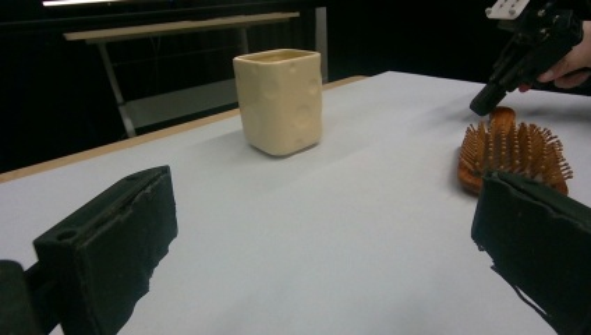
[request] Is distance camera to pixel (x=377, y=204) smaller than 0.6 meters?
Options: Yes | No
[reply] Yes
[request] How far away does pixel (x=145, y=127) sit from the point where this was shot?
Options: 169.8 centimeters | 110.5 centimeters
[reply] 169.8 centimeters
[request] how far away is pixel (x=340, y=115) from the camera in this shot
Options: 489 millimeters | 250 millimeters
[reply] 489 millimeters
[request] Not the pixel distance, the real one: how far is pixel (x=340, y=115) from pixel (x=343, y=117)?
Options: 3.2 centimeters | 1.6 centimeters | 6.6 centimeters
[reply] 1.6 centimeters
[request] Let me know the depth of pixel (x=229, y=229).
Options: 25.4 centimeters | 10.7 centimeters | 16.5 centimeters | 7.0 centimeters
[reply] 25.4 centimeters
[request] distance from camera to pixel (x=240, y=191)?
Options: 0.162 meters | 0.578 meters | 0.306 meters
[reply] 0.306 meters
